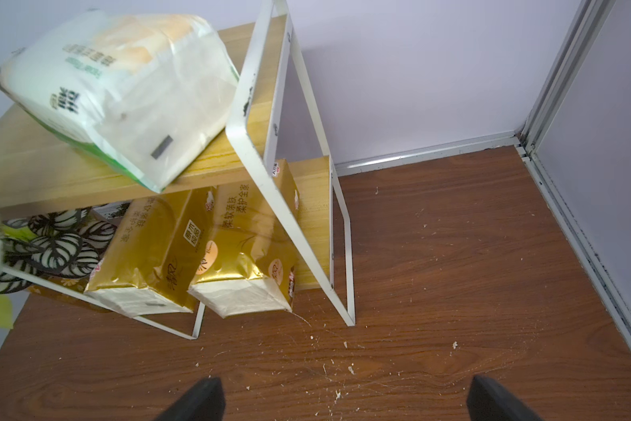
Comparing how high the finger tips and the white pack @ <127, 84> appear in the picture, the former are lower.
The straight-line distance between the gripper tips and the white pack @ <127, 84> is 16.2 centimetres.
